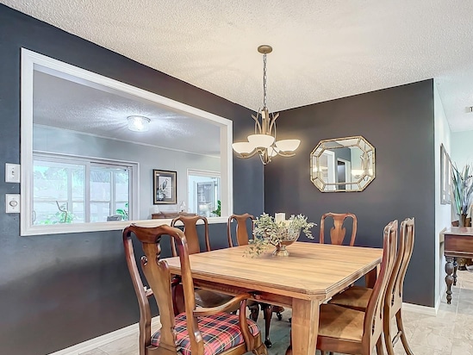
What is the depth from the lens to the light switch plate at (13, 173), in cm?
204.7
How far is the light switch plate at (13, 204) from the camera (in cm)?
204.5
